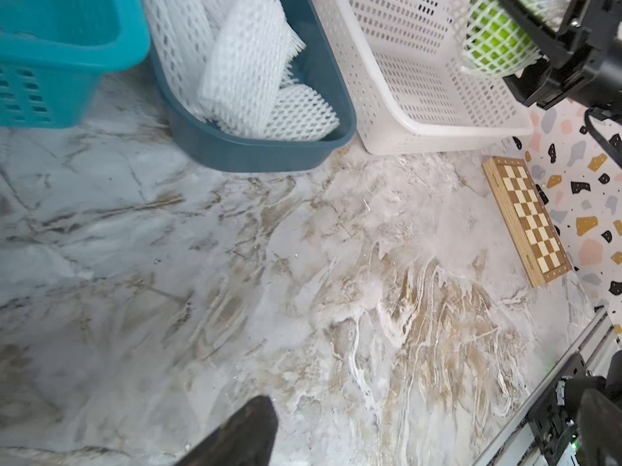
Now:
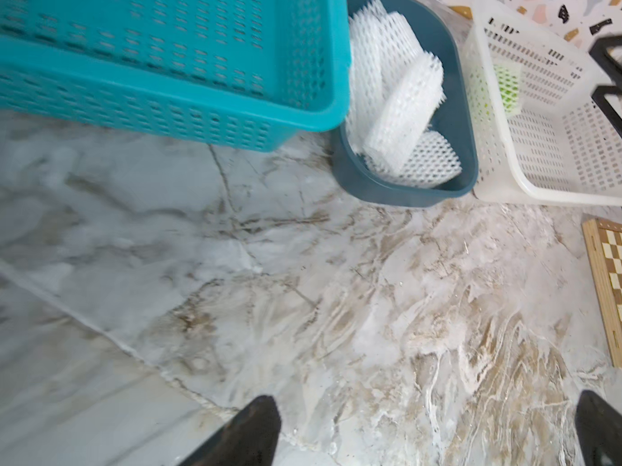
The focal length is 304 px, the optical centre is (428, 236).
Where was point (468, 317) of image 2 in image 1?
[382, 273]
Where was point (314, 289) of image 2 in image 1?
[179, 282]
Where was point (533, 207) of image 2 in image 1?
[432, 155]
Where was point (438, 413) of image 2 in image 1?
[366, 376]
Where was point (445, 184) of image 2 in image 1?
[323, 138]
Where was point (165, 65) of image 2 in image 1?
out of view
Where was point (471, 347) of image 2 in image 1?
[391, 302]
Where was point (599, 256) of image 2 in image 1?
[502, 191]
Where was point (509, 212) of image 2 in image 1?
[408, 163]
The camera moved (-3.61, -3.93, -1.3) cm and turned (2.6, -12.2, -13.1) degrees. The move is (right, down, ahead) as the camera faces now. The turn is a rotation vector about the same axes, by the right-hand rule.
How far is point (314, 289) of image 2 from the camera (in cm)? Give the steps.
Match in image 1: (179, 282)
Lens distortion: small
With the camera's turn undone = (179, 282) rotated by (-2.6, 12.2, 13.1) degrees = (267, 245)
Shift in x = 267 − 314 = -47 px
Pixels from centre = 267 − 428 = -161 px
Depth = (focal length × move right − pixels from centre × move ahead) ÷ shift = (304 × (-3.61) − (-161) × (-1.3)) ÷ (-47) = (-1097.44 − 209.3) ÷ (-47) = -1306.74 ÷ (-47) = 27.8 cm
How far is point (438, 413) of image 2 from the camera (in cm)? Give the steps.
Match in image 1: (366, 376)
Lens distortion: small, but non-square pixels can throw off triangulation
Depth ≈ 31.3 cm
